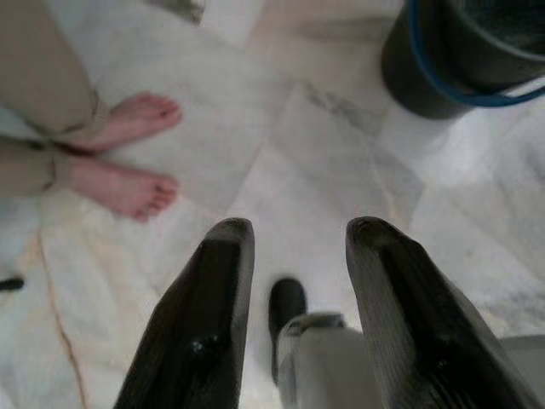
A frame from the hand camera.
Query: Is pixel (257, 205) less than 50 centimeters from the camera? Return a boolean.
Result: False
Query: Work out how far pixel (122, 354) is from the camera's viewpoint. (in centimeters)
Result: 63.0
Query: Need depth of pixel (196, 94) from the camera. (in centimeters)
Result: 68.7
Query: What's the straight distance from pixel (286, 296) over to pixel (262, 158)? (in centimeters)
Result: 26.6
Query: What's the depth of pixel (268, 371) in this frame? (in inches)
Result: 24.5
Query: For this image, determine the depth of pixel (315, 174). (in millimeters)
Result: 669
